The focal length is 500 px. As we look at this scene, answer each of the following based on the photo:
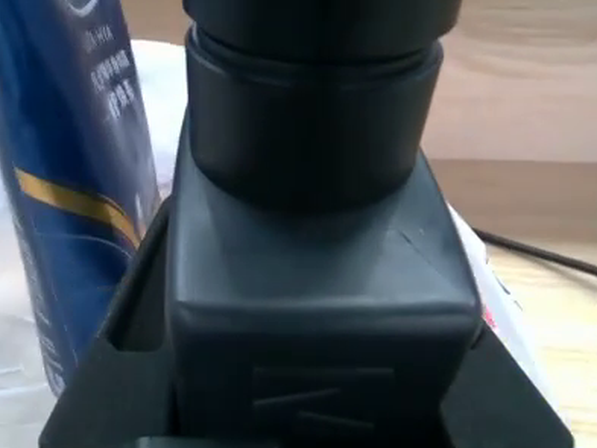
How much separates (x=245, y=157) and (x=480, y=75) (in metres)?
0.387

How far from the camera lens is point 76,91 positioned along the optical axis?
4.38 inches

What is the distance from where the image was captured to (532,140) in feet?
1.398

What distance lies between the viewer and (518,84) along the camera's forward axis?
1.335 feet

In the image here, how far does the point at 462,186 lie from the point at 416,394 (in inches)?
13.61

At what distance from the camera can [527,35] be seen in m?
0.390

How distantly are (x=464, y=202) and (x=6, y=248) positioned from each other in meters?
0.294

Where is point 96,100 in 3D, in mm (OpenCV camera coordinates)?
(-50, -30, 119)

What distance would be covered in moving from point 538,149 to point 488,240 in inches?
5.98

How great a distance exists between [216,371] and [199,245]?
1.6 cm

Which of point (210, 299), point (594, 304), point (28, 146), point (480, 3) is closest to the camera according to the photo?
point (210, 299)

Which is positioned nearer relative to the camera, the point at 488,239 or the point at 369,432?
the point at 369,432

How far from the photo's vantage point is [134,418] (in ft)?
0.220

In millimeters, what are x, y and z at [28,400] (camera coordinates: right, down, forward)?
(-110, 72, 191)

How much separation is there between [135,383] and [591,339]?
0.229m

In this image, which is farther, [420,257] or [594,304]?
[594,304]

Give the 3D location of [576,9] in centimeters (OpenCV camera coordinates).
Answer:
(19.6, -15.3, 37.8)

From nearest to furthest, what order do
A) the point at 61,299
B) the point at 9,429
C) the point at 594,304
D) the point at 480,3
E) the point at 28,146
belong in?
the point at 28,146 → the point at 61,299 → the point at 9,429 → the point at 594,304 → the point at 480,3

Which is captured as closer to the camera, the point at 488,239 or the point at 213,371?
the point at 213,371

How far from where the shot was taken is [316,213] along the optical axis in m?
0.069

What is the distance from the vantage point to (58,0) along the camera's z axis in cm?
10.3

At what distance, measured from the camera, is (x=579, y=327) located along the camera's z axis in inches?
9.68

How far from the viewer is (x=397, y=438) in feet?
0.236
